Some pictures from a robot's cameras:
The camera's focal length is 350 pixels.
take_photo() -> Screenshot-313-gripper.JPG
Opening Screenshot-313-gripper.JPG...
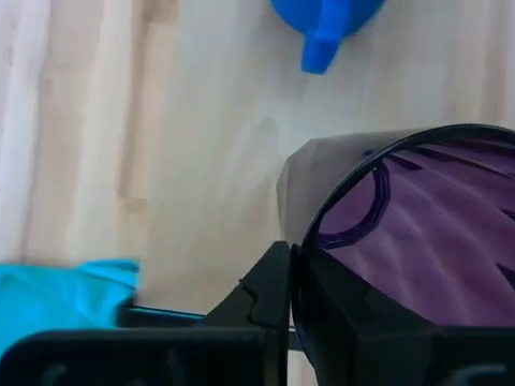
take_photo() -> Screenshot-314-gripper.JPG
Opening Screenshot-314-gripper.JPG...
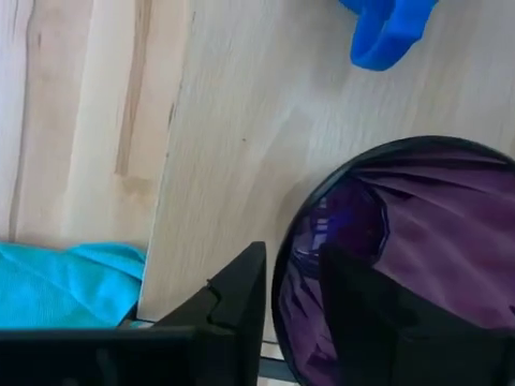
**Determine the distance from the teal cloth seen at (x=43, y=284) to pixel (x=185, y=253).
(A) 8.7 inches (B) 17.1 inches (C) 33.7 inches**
A

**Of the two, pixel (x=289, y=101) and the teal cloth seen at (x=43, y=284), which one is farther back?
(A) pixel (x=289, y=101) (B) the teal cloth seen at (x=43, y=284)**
B

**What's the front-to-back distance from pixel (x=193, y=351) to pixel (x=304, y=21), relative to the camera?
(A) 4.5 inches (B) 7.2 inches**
B

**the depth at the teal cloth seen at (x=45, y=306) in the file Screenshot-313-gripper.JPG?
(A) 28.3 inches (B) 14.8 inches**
B

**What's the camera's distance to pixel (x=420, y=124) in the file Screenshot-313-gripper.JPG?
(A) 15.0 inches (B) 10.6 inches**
B

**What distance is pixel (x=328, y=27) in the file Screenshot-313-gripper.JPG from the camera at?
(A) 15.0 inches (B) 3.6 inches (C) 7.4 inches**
C

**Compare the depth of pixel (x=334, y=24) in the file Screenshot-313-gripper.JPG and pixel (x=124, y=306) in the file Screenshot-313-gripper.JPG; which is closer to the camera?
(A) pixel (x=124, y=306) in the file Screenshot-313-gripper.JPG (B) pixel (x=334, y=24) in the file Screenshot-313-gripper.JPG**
B

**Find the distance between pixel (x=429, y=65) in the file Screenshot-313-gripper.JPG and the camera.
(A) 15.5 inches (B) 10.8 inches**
B

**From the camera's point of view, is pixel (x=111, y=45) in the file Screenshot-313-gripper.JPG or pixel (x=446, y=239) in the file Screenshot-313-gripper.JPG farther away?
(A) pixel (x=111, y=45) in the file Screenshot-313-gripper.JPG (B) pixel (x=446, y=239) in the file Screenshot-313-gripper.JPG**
A

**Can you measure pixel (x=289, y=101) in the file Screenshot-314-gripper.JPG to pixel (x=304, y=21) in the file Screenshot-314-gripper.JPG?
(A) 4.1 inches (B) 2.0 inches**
B

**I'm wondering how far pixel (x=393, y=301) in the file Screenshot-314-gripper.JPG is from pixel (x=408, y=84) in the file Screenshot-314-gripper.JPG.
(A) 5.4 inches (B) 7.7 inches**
B

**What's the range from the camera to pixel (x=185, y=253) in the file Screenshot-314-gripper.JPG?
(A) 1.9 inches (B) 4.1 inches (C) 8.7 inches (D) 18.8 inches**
C

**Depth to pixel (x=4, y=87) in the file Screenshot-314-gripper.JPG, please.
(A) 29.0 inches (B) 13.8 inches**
B

